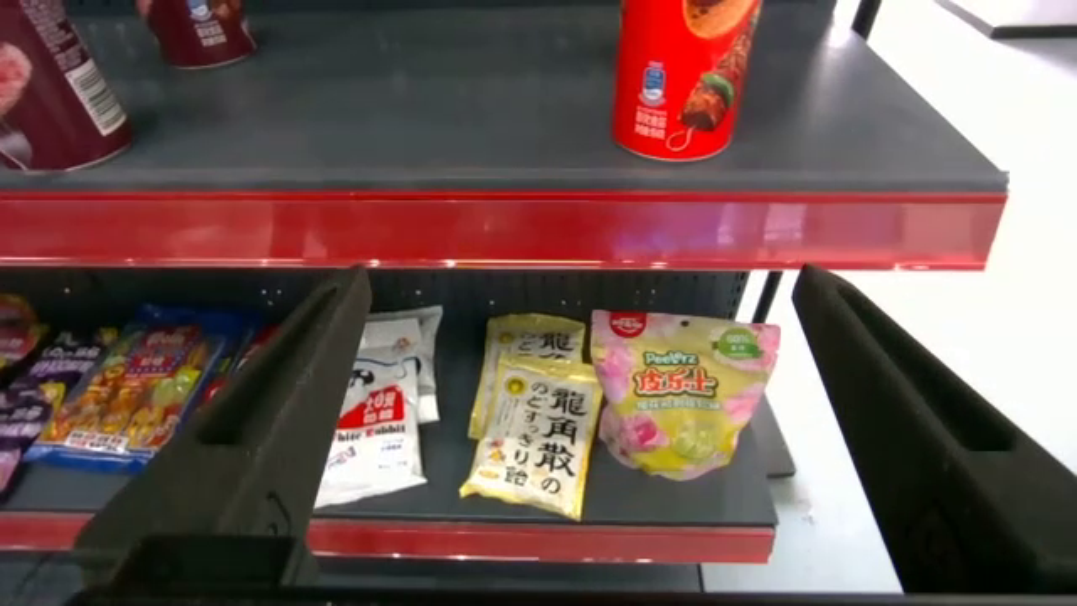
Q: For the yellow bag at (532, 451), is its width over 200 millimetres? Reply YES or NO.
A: NO
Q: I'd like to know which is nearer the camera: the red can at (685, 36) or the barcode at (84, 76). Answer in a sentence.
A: Weighing the red can at (685, 36) against the barcode at (84, 76) for camera distance, the nearer is the red can.
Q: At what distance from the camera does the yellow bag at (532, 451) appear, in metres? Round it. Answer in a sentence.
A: The yellow bag at (532, 451) lies at roughly 0.62 metres from the camera.
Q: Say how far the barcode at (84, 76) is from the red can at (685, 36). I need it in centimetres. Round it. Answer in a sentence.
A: The vector from the barcode at (84, 76) to the red can at (685, 36) has a length of 30 centimetres.
